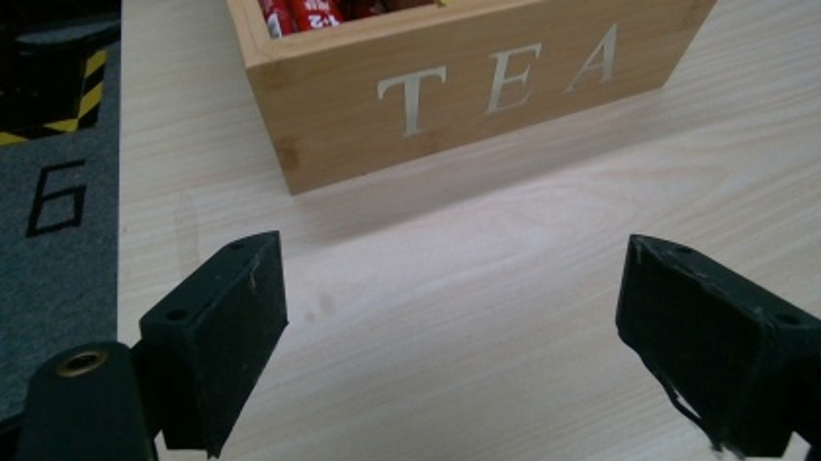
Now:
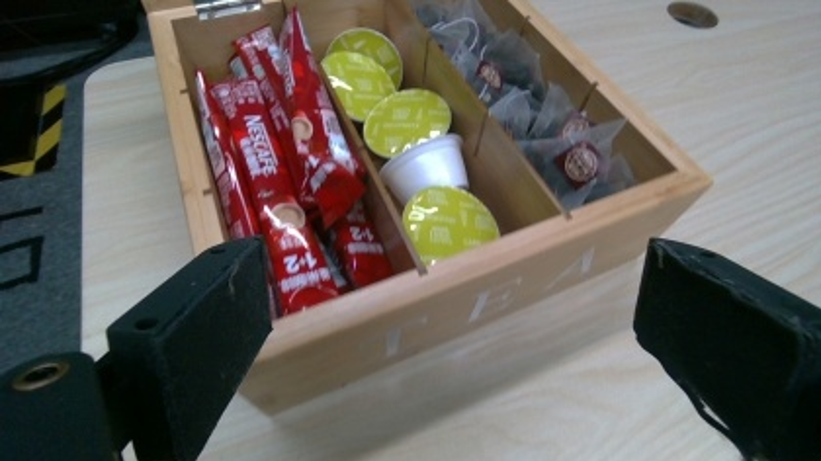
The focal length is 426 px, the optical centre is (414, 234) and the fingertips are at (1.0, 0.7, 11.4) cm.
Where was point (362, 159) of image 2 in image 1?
out of view
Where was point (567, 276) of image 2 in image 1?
[589, 76]
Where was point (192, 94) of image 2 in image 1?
out of view
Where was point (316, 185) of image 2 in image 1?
out of view
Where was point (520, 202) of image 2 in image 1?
out of view
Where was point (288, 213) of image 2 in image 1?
out of view
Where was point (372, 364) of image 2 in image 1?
[390, 145]
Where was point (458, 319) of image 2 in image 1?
[477, 98]
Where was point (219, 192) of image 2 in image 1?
out of view
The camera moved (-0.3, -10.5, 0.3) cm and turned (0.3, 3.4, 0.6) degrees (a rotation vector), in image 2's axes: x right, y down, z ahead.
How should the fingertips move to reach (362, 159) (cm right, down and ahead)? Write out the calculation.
Same point in image 1: out of view, so can't triangulate
Estimated depth: about 19.7 cm
Right of the camera = (x - centre x) * depth / focal length = (362 - 414) * 19.7 / 426 = -2.4 cm
Down from the camera = (y - centre y) * depth / focal length = (159 - 234) * 19.7 / 426 = -3.5 cm
From the fingertips = (right, down, depth) - fingertips = (-2.4, -3.5, 19.7) - (1.0, 0.7, 11.4) = (-3.4, -4.2, 8.3) cm
Between the fingers? no
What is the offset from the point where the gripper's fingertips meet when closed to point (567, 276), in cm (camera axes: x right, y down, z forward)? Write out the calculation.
Same point in image 1: (589, 76)
Lens distortion: small
With the camera's turn undone = (589, 76) rotated by (-0.3, -3.4, -0.6) degrees = (558, 80)
Disparity in y = 80 - 276 = -196 px
Pixels from centre = 80 - 234 = -154 px
Depth = (focal length * move down - pixels from centre * move ahead) / disparity = (426 * (-10.5) - (-154) * 0.3) / (-196) = (-4473 - (-46.2)) / (-196) = -4426.8 / (-196) = 22.6 cm
Right of the camera = (x - centre x) * depth / focal length = (567 - 414) * 22.6 / 426 = 8.1 cm
Down from the camera = (y - centre y) * depth / focal length = (276 - 234) * 22.6 / 426 = 2.2 cm
From the fingertips = (right, down, depth) - fingertips = (8.1, 2.2, 22.6) - (1.0, 0.7, 11.4) = (7.1, 1.5, 11.2) cm
Between the fingers? no
